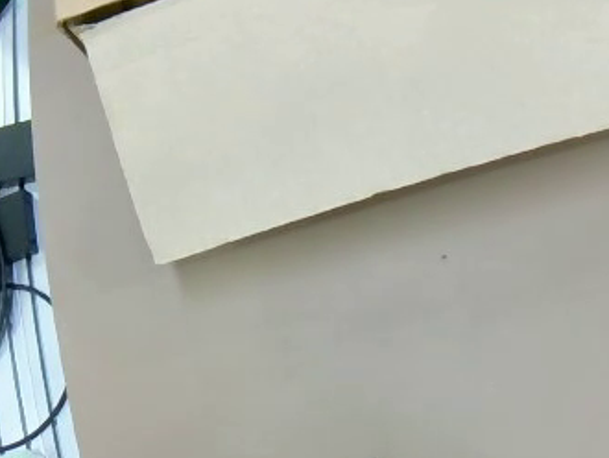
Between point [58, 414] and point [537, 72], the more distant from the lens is point [58, 414].
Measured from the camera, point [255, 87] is 318 millimeters away.
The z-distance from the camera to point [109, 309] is 390 millimeters.
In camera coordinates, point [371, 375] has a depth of 356 millimeters.
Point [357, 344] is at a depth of 362 millimeters.
